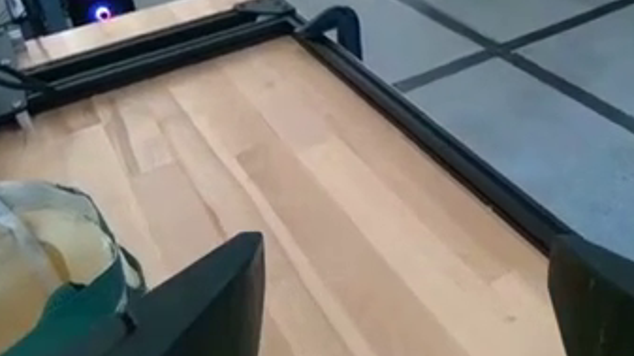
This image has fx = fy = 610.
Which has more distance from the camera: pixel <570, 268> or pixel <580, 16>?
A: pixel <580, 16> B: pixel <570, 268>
A
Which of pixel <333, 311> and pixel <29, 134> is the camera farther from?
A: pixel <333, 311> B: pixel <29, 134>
B
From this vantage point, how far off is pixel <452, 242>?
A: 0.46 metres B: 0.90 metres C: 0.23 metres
A
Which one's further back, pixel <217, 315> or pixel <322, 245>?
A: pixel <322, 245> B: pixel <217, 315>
A
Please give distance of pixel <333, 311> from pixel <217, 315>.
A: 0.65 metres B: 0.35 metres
B
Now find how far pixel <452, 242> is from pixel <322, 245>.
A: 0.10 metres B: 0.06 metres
A
